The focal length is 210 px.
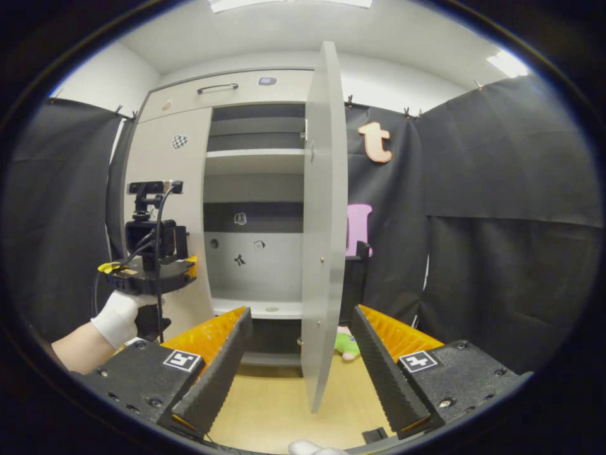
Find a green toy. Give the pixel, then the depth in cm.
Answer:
[346, 344], 64.9 cm

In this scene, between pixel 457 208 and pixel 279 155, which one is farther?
pixel 457 208

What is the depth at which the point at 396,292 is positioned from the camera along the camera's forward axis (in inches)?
41.78

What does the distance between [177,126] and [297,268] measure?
712 millimetres

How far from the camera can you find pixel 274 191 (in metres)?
0.756

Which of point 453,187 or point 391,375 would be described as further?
point 453,187

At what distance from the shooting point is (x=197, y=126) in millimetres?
395

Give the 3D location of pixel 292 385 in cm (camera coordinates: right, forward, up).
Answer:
(-3.6, 53.0, -65.7)

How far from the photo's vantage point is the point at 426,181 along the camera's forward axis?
1007 mm

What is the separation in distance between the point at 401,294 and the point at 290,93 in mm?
1233

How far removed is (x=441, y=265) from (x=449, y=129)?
2.802 ft

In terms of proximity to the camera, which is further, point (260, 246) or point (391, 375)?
point (260, 246)

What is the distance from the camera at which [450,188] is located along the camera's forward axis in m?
0.832

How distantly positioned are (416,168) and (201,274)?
1211mm

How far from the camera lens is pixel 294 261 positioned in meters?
0.807

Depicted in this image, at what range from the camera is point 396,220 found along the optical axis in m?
1.035

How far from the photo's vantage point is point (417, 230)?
3.407 ft

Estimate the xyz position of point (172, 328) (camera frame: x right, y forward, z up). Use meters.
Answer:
(-0.389, 0.441, -0.338)

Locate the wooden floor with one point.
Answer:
(273, 411)
